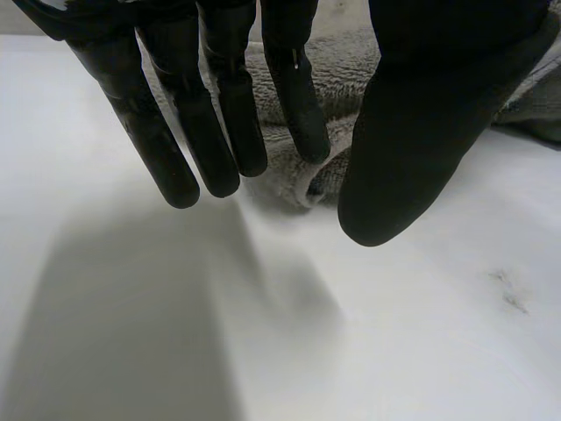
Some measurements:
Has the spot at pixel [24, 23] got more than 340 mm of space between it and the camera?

Yes

